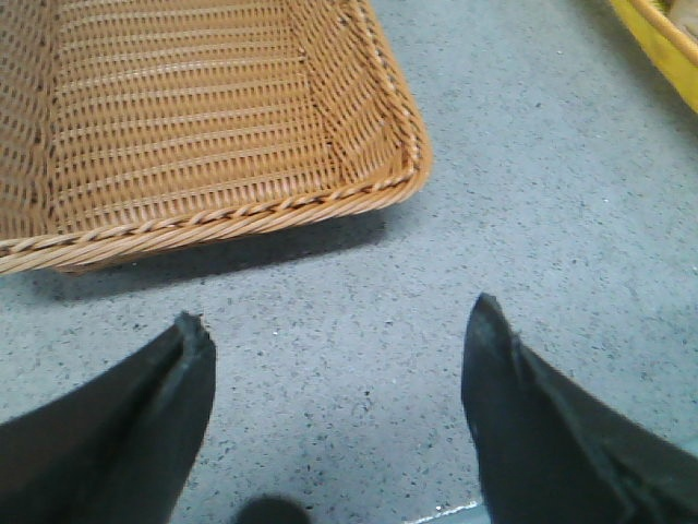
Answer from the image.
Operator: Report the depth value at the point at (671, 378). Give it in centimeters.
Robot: The depth is 29.5 centimetres.
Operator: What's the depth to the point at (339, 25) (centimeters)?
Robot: Looks like 35.3 centimetres.
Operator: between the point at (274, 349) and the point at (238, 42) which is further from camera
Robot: That's the point at (238, 42).
